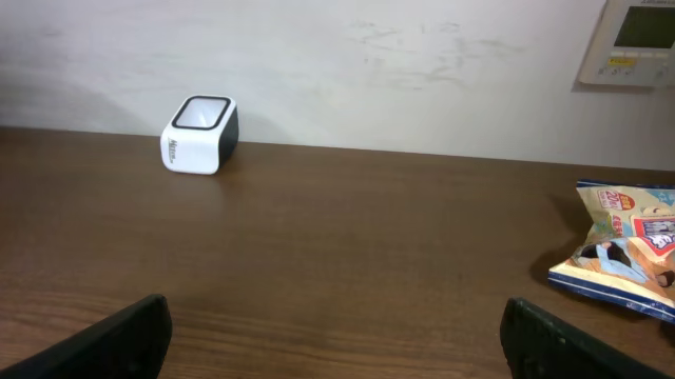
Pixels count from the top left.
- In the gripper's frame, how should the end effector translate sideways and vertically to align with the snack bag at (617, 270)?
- 26.8 centimeters right and 13.4 centimeters down.
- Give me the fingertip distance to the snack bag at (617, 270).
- 35.6 centimeters.
